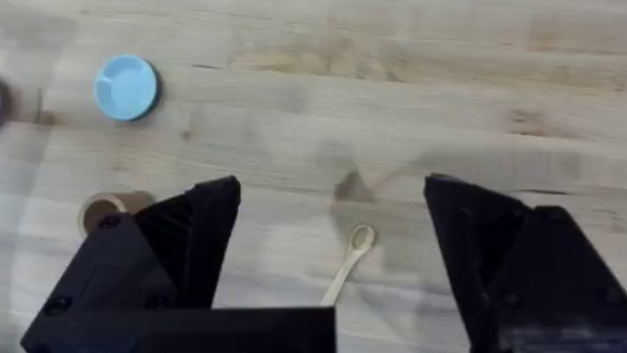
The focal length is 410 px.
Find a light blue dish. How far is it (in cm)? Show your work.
Pixel: (126, 81)
Edge pixels: (126, 55), (126, 120)
Span in pixels = 120 - 55 = 65 px
Real span ≈ 7.9 cm
Depth = focal length × real span / span in pixels = 410 × 7.9 / 65 = 49.8 cm
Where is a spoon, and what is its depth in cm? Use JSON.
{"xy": [360, 245], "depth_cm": 44.8}
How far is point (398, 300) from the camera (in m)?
0.442
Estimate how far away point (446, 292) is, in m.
0.436
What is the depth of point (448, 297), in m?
0.435
